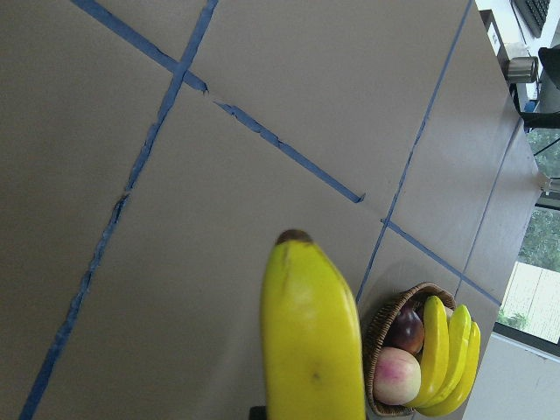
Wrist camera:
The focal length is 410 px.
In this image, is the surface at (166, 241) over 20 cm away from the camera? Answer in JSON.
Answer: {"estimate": true}
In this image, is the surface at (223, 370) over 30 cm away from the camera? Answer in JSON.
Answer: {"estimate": true}
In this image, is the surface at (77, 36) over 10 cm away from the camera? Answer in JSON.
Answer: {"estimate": true}
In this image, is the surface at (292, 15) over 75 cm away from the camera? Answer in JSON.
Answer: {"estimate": false}
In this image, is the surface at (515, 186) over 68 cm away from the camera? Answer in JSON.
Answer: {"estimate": true}
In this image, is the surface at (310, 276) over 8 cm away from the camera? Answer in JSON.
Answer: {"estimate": true}
